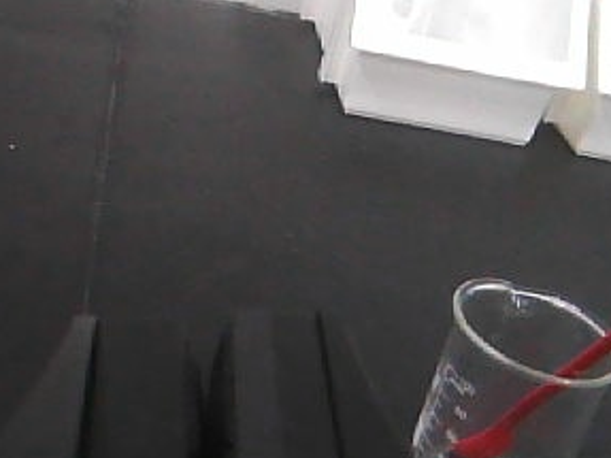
real distance the spot at column 578, row 45 to the spot at column 196, row 207:
29.8cm
spatial distance the spot at column 584, row 303 to the spot at column 354, row 152:
15.2cm
estimated depth of the spot at column 354, row 152:
60.5cm
more distant of the spot at column 196, row 207 / the spot at column 590, row 186:
The spot at column 590, row 186
